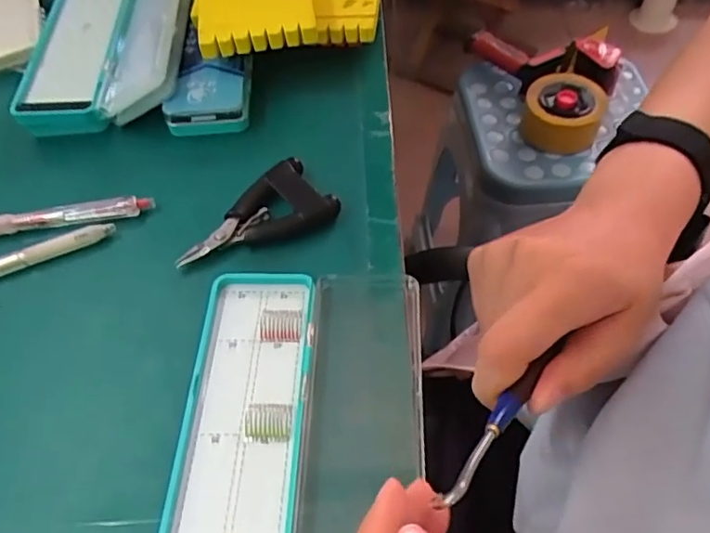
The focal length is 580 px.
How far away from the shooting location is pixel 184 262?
33.4 centimetres

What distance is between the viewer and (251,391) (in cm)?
28.4

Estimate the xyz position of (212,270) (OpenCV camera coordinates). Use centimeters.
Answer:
(-8.2, 0.2, 33.0)

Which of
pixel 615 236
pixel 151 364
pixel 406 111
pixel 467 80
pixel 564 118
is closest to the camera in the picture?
pixel 615 236

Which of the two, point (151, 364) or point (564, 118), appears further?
point (564, 118)

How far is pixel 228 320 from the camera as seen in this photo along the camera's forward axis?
0.308 meters

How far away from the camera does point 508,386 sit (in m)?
0.236

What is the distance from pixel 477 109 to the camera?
2.594 ft

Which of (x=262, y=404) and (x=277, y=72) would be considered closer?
(x=262, y=404)

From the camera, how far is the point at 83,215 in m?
0.354

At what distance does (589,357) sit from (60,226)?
30.7cm

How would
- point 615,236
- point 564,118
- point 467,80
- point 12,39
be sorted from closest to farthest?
point 615,236
point 12,39
point 564,118
point 467,80

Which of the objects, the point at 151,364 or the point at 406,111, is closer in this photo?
the point at 151,364

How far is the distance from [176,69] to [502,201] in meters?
0.444

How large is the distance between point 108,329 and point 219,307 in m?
0.067

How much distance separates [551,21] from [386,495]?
1.427 metres

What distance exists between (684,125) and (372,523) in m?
0.275

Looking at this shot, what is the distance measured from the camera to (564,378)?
0.242 metres

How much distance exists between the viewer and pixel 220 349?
0.983 feet

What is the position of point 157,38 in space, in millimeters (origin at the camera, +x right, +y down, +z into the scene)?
(-138, -159, 402)

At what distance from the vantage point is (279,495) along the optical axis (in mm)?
256

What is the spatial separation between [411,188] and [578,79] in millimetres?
645

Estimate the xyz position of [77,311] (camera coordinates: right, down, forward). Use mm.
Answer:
(-158, 26, 328)
